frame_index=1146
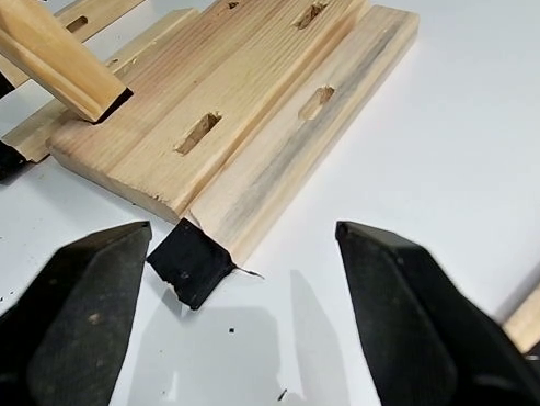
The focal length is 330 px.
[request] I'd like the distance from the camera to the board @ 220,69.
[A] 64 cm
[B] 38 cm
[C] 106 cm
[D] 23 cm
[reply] D
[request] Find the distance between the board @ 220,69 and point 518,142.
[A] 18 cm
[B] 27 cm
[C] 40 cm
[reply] A
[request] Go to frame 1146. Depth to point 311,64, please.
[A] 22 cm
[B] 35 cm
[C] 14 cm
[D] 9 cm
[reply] A
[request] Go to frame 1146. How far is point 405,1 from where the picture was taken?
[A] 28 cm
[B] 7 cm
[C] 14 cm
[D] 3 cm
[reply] A
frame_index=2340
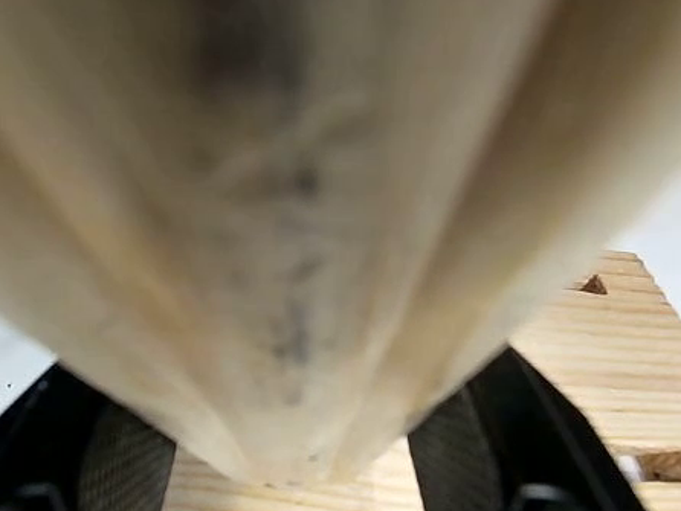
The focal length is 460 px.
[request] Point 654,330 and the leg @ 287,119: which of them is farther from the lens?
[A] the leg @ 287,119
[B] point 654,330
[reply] B
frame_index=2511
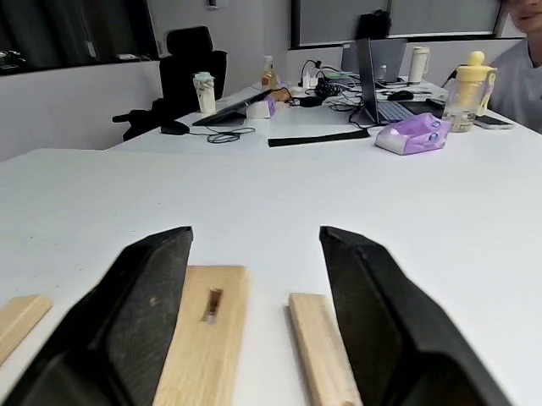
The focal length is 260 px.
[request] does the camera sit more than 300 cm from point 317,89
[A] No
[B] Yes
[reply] A
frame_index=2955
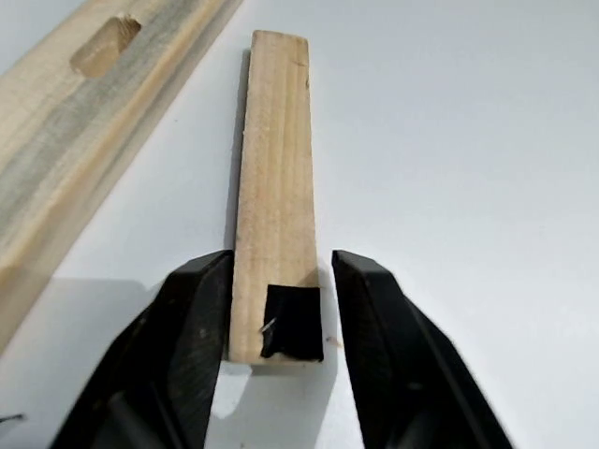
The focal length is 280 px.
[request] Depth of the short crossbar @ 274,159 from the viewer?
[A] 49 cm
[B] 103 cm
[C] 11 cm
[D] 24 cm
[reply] C
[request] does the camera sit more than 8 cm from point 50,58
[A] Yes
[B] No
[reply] A
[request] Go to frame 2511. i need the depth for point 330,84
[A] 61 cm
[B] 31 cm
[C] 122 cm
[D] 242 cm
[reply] C
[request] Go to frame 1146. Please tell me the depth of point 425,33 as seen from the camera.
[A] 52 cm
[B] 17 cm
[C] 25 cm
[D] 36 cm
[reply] C
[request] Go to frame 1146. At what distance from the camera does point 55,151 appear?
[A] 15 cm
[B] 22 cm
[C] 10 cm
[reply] B
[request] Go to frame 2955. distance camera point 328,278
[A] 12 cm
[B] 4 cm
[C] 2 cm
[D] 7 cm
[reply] A
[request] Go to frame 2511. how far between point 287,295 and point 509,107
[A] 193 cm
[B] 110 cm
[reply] B
